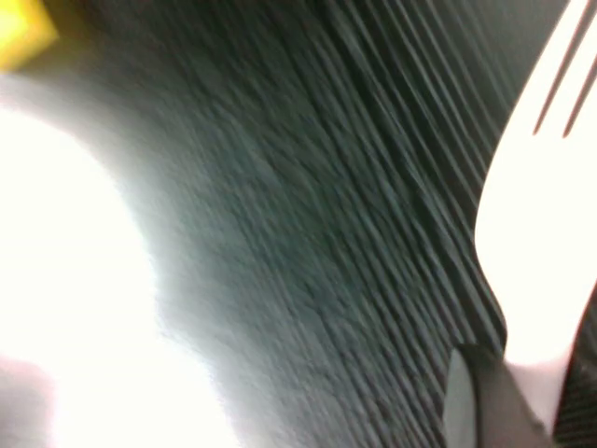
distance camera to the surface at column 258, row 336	23.6 centimetres
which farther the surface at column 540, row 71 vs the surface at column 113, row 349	The surface at column 113, row 349
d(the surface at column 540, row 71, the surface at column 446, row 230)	6.4 centimetres
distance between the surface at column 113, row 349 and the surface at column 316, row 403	9.2 centimetres
